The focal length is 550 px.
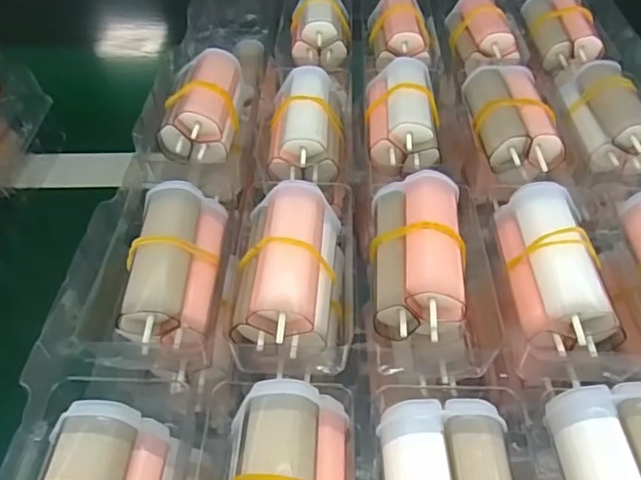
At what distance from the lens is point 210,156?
27.7cm

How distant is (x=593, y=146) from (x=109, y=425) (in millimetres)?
242

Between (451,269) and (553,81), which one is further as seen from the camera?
(553,81)

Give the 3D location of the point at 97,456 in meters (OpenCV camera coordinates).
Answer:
(-0.064, 0.062, 0.156)

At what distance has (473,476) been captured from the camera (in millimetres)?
148

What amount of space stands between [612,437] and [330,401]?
8.3 cm

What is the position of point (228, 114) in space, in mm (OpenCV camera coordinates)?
(-47, -64, 278)

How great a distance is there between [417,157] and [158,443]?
175 millimetres

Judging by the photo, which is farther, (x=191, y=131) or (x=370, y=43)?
(x=370, y=43)

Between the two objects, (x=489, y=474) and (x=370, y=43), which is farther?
(x=370, y=43)

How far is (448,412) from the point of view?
161 millimetres

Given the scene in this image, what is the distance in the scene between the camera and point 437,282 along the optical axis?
196mm

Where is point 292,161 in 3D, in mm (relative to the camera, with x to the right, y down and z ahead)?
(-14, -38, 265)

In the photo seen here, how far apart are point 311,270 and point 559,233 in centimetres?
9.6

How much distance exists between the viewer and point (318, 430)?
6.56 inches

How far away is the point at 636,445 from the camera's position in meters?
0.155

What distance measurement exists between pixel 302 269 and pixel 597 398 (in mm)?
103

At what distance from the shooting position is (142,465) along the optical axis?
166 millimetres

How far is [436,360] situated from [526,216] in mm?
69

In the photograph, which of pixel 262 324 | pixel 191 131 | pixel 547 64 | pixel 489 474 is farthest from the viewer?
pixel 547 64

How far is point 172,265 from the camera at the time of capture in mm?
209

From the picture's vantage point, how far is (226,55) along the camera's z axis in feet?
0.982

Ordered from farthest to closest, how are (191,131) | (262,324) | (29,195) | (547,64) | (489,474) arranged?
(29,195) → (547,64) → (191,131) → (262,324) → (489,474)
